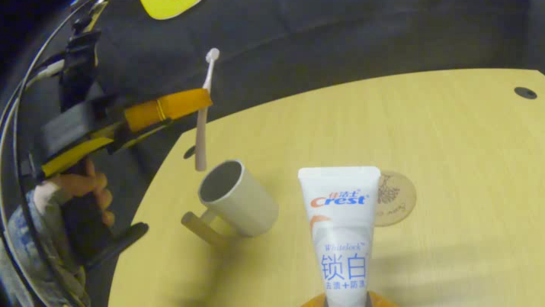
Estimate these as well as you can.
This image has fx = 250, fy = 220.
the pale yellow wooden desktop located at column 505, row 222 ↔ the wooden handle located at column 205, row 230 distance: 401 mm
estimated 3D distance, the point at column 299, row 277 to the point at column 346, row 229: 212 mm
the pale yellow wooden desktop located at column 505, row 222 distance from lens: 184 mm
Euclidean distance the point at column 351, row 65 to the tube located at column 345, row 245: 607 mm
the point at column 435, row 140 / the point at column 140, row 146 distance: 1009 mm
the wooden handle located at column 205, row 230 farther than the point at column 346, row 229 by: 244 mm
